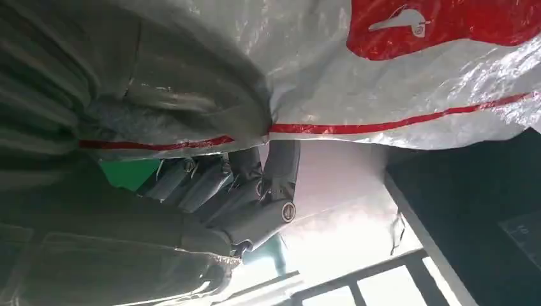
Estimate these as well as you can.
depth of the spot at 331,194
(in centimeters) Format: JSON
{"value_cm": 31.2}
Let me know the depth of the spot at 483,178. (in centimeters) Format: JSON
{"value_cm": 25.8}
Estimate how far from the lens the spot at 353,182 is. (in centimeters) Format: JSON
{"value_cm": 30.1}
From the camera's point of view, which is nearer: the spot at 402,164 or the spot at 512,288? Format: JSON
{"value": "spot at 512,288"}
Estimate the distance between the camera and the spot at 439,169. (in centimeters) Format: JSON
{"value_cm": 27.9}
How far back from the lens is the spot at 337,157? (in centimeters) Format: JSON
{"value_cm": 26.2}
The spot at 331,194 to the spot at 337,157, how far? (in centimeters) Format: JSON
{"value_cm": 6.5}
